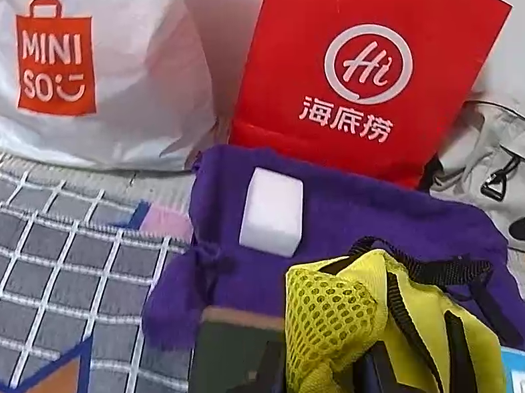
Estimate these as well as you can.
<question>For someone facing the lens head-on, which arm, left or right, would have to reach across their body to touch the red paper bag seen at (x=364, y=52)?
A: left
B: right</question>
<answer>B</answer>
<question>Were the red paper bag seen at (x=364, y=52) exchanged with an item placed at the very middle of the picture, in which direction, left or right, would the red paper bag seen at (x=364, y=52) be carried?
A: right
B: left</question>
<answer>B</answer>
